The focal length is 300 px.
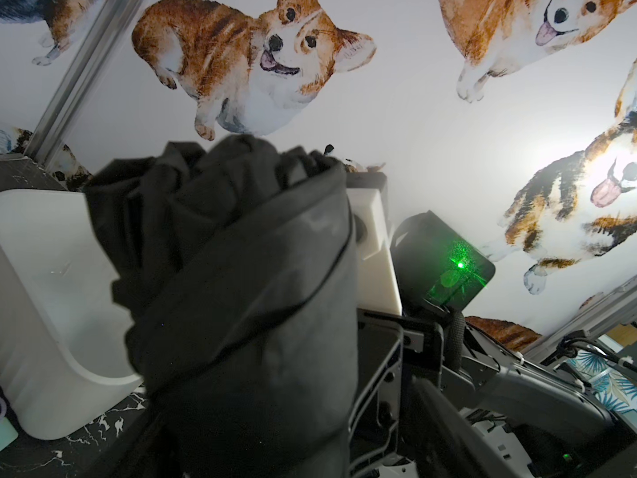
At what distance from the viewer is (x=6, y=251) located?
0.847 feet

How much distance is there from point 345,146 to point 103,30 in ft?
1.528

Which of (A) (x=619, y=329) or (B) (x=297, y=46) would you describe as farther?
(A) (x=619, y=329)

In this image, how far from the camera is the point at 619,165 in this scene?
22.11 inches

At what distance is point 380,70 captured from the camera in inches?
20.60

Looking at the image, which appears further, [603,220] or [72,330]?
[603,220]

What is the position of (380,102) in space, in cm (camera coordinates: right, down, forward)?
(11.2, -23.3, 54.0)

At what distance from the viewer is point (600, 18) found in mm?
486

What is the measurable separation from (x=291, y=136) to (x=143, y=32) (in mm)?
311

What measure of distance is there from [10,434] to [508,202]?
76.5 centimetres

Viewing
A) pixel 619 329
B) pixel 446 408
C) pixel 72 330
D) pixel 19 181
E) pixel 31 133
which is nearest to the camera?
pixel 446 408

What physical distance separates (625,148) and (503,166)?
0.200 metres

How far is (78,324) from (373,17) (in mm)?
635

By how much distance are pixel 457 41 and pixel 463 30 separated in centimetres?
1.6

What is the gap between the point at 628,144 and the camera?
0.550 meters

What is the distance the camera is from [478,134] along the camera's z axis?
0.553 metres

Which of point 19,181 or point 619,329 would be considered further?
point 619,329

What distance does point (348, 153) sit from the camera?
57.0cm

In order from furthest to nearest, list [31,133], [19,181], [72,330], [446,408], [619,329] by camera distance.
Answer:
[619,329] → [31,133] → [19,181] → [72,330] → [446,408]

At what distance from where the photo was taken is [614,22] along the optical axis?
0.487 metres

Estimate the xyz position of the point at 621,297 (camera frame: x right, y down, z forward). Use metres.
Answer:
(0.607, 0.108, 0.642)

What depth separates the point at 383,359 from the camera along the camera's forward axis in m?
0.141

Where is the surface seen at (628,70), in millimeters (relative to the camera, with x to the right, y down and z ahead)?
(509, -259, 511)
